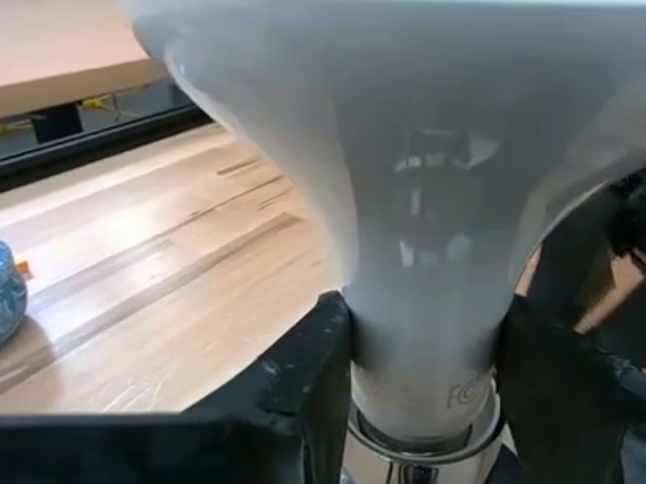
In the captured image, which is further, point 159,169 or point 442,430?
point 159,169

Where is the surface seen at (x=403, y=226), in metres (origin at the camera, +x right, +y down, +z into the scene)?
(0.011, -0.002, 0.069)

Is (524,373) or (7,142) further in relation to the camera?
(7,142)

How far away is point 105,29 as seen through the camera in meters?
0.697

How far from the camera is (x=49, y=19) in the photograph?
76.6cm

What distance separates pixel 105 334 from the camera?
254mm

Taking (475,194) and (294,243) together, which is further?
(294,243)

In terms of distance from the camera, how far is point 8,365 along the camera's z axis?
0.235 metres

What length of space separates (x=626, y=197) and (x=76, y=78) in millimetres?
490

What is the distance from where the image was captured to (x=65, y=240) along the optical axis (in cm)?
32.9

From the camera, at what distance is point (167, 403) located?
0.218m

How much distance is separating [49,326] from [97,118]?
0.940ft

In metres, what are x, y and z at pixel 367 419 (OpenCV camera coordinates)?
(0.009, 0.037, 0.107)

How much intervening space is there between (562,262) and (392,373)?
0.315 ft

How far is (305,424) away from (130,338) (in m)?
0.210

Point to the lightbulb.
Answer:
(457,148)

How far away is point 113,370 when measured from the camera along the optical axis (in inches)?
9.20

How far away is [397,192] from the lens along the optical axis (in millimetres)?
64
